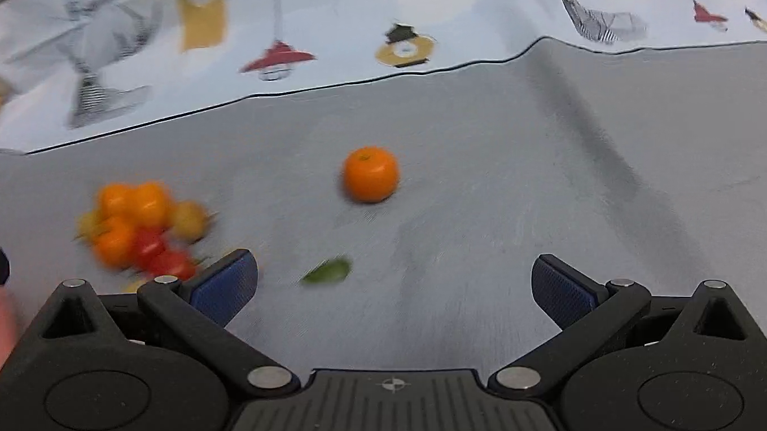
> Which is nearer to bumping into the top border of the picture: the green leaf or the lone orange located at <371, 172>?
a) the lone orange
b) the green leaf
a
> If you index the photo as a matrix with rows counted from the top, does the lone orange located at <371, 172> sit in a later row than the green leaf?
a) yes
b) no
b
